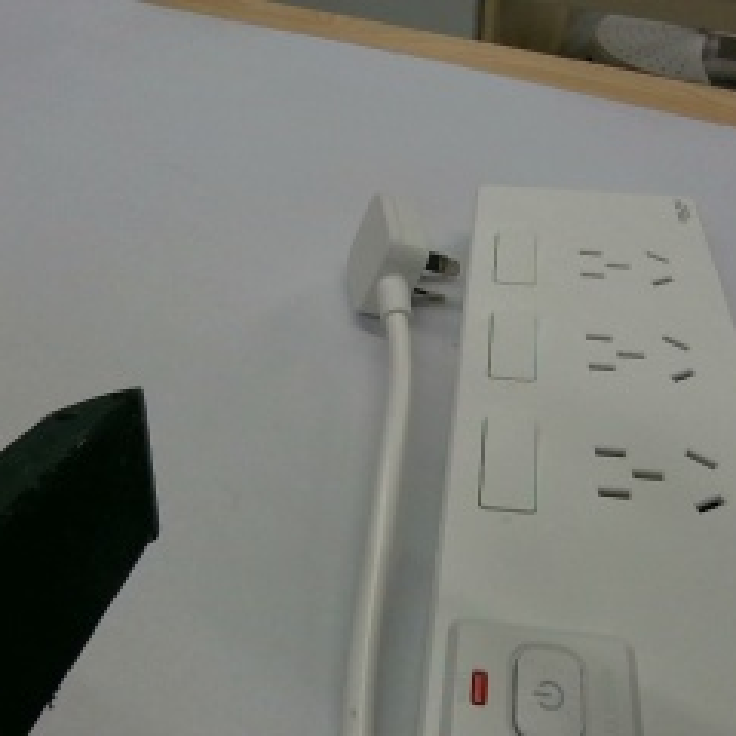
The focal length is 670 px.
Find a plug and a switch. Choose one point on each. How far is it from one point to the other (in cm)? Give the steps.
Plug: pixel (391, 259), depth ≈ 22.3 cm
Switch: pixel (547, 667), depth ≈ 13.4 cm
Offset in the image plane ≈ 10.2 cm
Depth offset = 22.3 - 13.4 = 8.9 cm
Straight-line distance = √(offset in the image plane² + depth offset²) = √(10.2² + 8.9²) = 13.5 cm
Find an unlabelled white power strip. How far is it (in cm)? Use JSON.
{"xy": [630, 621], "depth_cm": 14.3}
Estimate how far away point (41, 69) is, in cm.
41.4
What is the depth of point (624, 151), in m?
0.330
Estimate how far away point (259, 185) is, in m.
0.314
